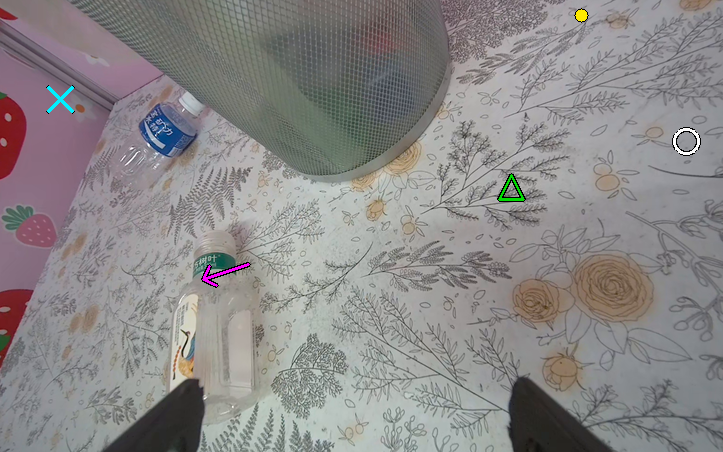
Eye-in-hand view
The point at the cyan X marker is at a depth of 27 inches.
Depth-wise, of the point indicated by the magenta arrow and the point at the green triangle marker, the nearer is the point at the green triangle marker.
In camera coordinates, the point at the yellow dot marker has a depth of 10 inches.
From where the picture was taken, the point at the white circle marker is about 8 inches away.
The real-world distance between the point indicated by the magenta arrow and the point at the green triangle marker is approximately 11 inches.
